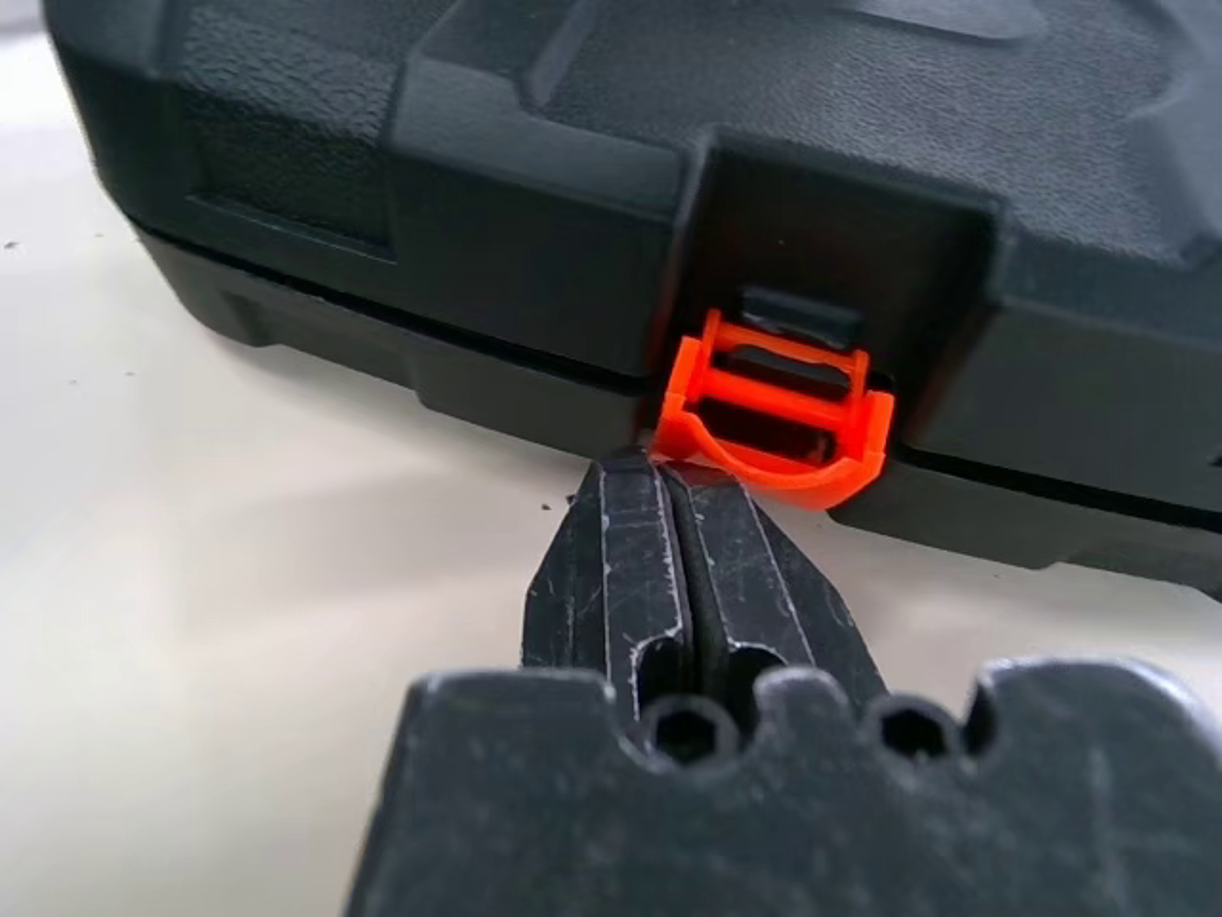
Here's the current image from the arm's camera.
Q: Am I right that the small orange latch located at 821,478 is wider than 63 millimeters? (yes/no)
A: No
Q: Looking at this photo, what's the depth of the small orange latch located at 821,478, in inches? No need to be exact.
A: About 4 inches
